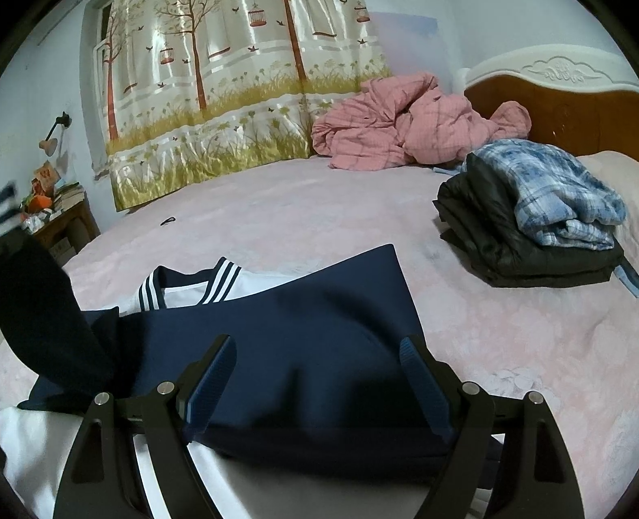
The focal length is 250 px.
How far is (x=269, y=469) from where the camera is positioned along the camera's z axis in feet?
0.378

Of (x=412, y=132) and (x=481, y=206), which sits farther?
(x=412, y=132)

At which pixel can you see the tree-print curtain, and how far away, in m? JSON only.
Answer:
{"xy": [221, 97], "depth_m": 0.953}

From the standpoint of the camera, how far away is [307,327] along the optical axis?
217mm

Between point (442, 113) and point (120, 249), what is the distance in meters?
1.058

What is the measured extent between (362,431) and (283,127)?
1.166 m

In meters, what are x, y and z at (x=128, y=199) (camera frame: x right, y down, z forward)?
(-1.017, -0.335, 1.022)

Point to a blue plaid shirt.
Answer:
(562, 191)

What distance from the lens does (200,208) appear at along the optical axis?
28.08 inches

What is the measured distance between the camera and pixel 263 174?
36.44 inches

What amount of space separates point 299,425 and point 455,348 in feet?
0.475

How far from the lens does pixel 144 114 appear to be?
87.0cm

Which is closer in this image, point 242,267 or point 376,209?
point 242,267

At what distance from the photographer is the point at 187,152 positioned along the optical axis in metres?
1.067

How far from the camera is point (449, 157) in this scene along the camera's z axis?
63.2cm

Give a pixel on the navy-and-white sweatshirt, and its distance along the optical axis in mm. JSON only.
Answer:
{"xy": [278, 340], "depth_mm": 213}

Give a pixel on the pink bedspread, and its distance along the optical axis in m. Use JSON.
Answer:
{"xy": [521, 340], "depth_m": 0.168}

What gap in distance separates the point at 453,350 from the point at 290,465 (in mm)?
160

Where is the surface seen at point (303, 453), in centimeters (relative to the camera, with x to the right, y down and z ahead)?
(-1.0, 12.0, 12.0)

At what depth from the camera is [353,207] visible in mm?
502

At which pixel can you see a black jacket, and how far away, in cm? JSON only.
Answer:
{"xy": [521, 256], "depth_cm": 20.5}

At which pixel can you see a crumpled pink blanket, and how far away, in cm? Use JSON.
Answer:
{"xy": [400, 129], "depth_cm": 74.6}

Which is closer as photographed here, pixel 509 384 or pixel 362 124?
pixel 509 384
